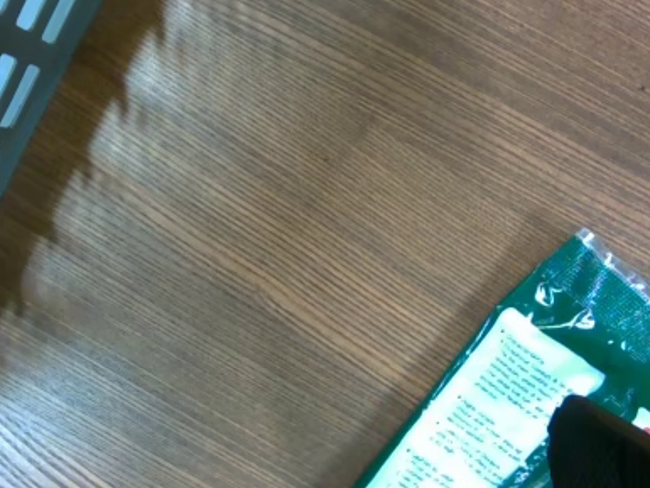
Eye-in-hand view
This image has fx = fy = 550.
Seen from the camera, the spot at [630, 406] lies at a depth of 26 centimetres.
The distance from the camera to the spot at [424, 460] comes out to 26 centimetres.
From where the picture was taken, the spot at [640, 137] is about 26 centimetres away.
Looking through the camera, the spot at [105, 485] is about 27 centimetres away.
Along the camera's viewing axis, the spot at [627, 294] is 26 centimetres out.
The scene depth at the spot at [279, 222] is 26 centimetres.
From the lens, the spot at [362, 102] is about 25 centimetres away.
